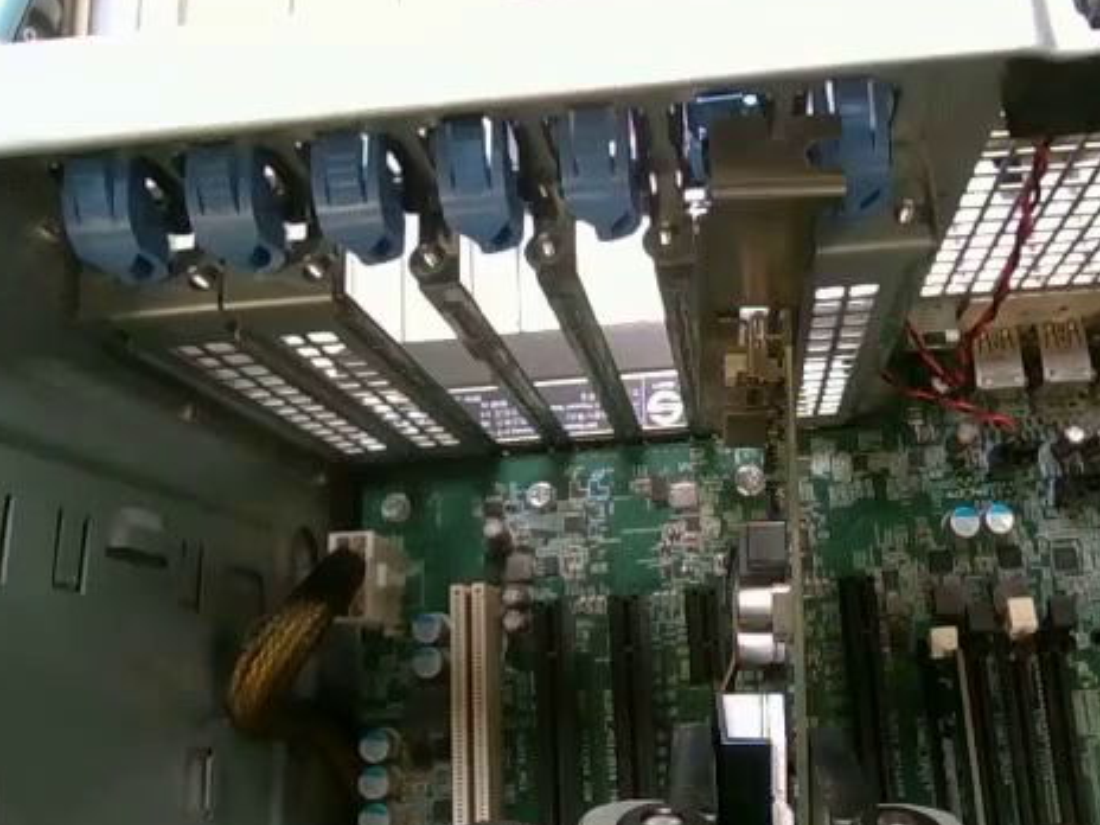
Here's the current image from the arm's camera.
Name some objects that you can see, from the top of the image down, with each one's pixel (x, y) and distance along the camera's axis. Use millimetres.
blue plastic latch: [864, 107], 143 mm
blue plastic latch: [705, 110], 144 mm
blue plastic latch: [600, 183], 147 mm
blue plastic latch: [354, 193], 147 mm
blue plastic latch: [480, 197], 148 mm
red wire: [1027, 200], 158 mm
blue plastic latch: [235, 216], 148 mm
blue plastic latch: [112, 219], 148 mm
light blue plastic object: [430, 627], 250 mm
light blue plastic object: [427, 662], 247 mm
light blue plastic object: [378, 745], 243 mm
light blue plastic object: [373, 783], 239 mm

